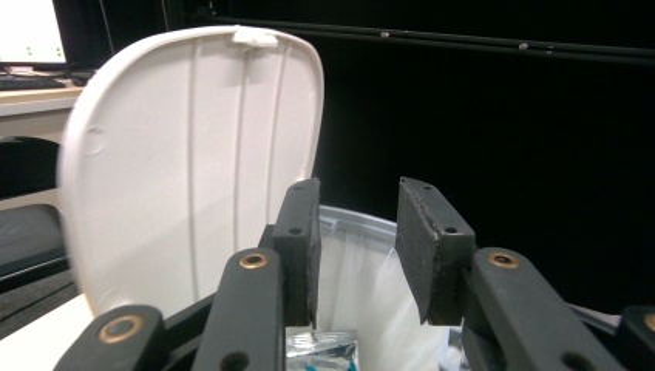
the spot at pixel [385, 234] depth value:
9.8 inches
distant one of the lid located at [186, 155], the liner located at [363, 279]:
the liner
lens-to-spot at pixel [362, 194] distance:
51.0 inches
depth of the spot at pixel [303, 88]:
8.0 inches
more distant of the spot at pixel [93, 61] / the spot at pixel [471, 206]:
the spot at pixel [93, 61]
